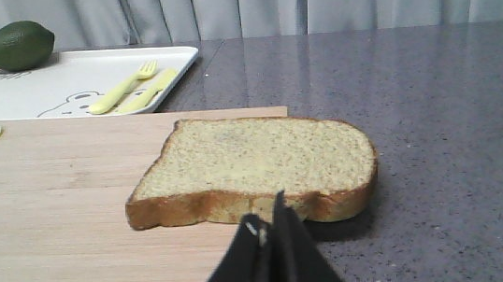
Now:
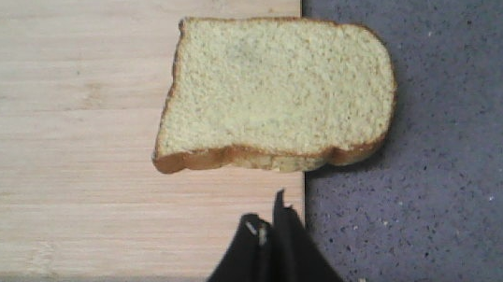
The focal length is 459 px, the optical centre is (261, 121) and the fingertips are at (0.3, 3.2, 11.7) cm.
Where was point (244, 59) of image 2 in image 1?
[231, 140]
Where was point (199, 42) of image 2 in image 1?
[191, 132]
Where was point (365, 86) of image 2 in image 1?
[345, 155]
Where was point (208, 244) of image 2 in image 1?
out of view
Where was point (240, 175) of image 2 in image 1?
[217, 229]
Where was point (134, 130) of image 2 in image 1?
[112, 200]
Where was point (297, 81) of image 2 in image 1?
[280, 151]
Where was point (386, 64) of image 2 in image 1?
[365, 143]
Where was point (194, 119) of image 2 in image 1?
[176, 176]
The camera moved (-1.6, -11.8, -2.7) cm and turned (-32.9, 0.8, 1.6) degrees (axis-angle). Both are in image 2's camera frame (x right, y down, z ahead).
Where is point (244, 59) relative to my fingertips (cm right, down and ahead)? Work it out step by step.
Same point in image 1: (231, 140)
Lens distortion: small
Corrected for the turn = (231, 140) rotated by (32.9, -0.8, -1.6) degrees = (216, -149)
Disparity in y = -149 - 59 = -208 px
Pixels from centre = -149 - 121 = -270 px
Depth = (focal length * move down - pixels from centre * move ahead) / disparity = (459 * (-11.8) - (-270) * (-2.7)) / (-208) = (-5416.2 - 729) / (-208) = -6145.2 / (-208) = 29.5 cm
Right of the camera = (x - centre x) * depth / focal length = (244 - 261) * 29.5 / 459 = -1.1 cm
Down from the camera = (y - centre y) * depth / focal length = (59 - 121) * 29.5 / 459 = -4.0 cm
Offset = (right, down, depth) - fingertips = (-1.1, -4.0, 29.5) - (0.3, 3.2, 11.7) = (-1.4, -7.2, 17.8) cm
Between the fingers? no
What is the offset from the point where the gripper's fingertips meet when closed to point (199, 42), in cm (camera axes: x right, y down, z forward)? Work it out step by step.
Same point in image 1: (191, 132)
Lens distortion: small
Corrected for the turn = (191, 132) rotated by (32.9, -0.8, -1.6) degrees = (168, -158)
Disparity in y = -158 - 42 = -200 px
Pixels from centre = -158 - 121 = -279 px
Depth = (focal length * move down - pixels from centre * move ahead) / disparity = (459 * (-11.8) - (-279) * (-2.7)) / (-200) = (-5416.2 - 753.3) / (-200) = -6169.5 / (-200) = 30.8 cm
Right of the camera = (x - centre x) * depth / focal length = (199 - 261) * 30.8 / 459 = -4.2 cm
Down from the camera = (y - centre y) * depth / focal length = (42 - 121) * 30.8 / 459 = -5.3 cm
Offset = (right, down, depth) - fingertips = (-4.2, -5.3, 30.8) - (0.3, 3.2, 11.7) = (-4.5, -8.5, 19.1) cm
Between the fingers? no
